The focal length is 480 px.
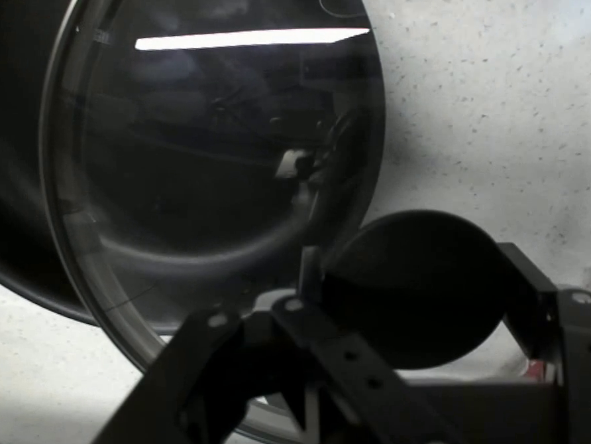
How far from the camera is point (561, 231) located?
326 millimetres

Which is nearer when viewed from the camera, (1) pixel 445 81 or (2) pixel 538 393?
(2) pixel 538 393

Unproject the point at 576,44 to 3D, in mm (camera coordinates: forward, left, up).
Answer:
(270, -161, 102)

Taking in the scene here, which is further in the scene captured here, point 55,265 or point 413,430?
point 55,265

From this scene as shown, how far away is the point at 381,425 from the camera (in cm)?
7.5

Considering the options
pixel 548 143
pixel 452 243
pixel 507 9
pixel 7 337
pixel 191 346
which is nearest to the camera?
pixel 191 346

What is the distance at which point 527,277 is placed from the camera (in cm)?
13.4

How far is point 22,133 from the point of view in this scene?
321 millimetres

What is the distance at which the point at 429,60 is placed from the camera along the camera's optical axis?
0.283m

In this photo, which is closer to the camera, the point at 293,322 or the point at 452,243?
the point at 293,322

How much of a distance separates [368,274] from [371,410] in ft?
0.231

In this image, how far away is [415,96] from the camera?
294mm

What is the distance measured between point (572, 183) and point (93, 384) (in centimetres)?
42.0

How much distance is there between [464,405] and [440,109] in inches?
9.46

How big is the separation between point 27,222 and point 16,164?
0.130ft

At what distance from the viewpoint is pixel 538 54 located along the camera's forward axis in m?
0.274

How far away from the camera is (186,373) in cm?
9.7

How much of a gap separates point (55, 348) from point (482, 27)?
0.410 meters

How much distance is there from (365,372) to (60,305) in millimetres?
285

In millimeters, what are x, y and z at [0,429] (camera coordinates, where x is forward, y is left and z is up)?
(480, 282, -199)

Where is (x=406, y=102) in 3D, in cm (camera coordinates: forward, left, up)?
(29.6, -6.9, 7.4)

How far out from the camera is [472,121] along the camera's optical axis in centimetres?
29.7

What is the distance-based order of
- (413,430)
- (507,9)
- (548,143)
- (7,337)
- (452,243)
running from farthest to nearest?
1. (7,337)
2. (548,143)
3. (507,9)
4. (452,243)
5. (413,430)
